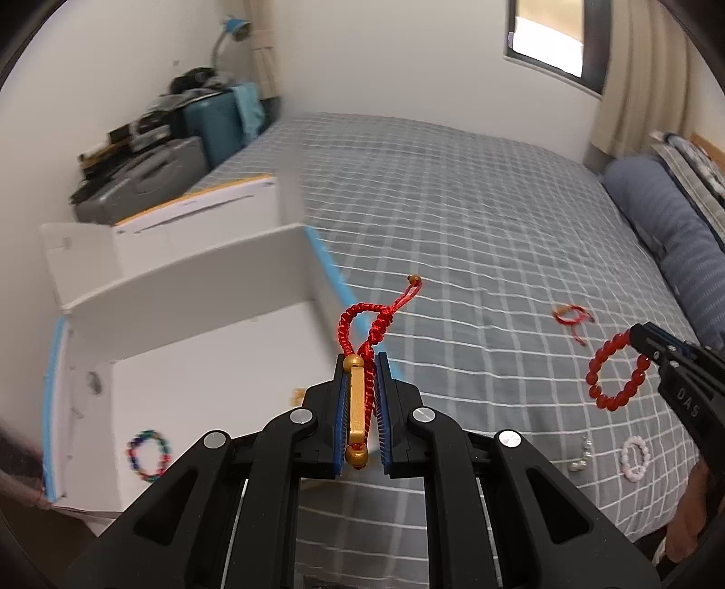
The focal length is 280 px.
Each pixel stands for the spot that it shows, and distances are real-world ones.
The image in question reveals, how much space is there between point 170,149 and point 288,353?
2.544 feet

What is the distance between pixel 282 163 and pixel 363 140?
1.008ft

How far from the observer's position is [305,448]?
0.07m

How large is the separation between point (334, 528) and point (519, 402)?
0.24 m

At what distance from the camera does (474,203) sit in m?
0.62

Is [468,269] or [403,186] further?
[403,186]

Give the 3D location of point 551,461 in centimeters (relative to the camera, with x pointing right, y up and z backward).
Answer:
(21.2, -18.1, -21.4)

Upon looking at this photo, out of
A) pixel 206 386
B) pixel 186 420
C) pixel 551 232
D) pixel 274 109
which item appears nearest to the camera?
pixel 186 420

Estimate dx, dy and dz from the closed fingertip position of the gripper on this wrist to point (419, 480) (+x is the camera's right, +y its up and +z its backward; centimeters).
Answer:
(5.6, -13.6, -8.5)

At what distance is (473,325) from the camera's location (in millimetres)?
347

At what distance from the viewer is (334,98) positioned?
981 millimetres

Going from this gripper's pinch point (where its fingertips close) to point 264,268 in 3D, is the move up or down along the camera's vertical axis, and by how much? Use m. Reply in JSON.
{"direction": "up", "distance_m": 0.067}

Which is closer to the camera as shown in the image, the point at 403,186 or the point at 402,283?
the point at 402,283

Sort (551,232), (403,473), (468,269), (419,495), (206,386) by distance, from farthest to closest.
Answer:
(551,232), (468,269), (206,386), (419,495), (403,473)

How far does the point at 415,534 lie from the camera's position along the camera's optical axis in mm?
179

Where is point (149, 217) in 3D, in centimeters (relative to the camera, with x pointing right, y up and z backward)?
(-38.5, 14.7, -38.4)

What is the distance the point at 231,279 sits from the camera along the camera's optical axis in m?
0.29

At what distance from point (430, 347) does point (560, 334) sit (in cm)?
21.1

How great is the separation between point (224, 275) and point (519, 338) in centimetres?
37.7

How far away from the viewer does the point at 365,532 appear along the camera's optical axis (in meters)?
0.18

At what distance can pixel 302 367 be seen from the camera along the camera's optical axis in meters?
0.30

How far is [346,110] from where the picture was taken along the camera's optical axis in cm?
101.4

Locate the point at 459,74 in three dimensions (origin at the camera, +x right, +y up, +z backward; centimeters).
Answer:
(39.7, 89.6, -79.3)

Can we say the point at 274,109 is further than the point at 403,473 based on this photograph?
Yes

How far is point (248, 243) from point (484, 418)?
314mm

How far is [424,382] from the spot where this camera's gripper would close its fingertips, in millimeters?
184

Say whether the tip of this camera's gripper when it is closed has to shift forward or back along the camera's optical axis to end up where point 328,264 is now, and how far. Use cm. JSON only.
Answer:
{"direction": "forward", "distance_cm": 11.6}
